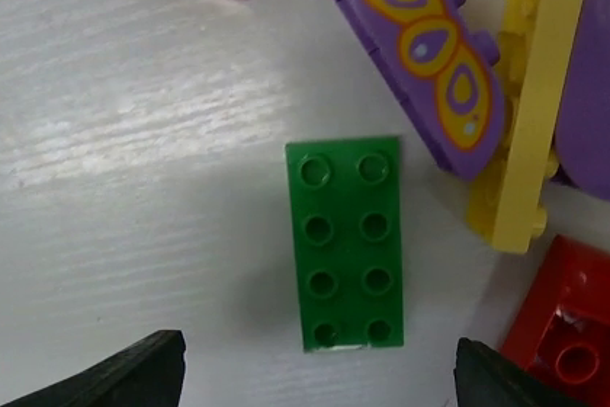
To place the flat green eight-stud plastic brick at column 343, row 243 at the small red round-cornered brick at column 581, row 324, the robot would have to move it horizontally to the right in the image.
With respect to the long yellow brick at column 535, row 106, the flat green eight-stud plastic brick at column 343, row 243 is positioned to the left in the frame.
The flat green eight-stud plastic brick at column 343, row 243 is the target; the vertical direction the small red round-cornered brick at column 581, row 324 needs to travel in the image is up.
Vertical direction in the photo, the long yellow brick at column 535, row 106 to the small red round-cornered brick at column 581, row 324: down.
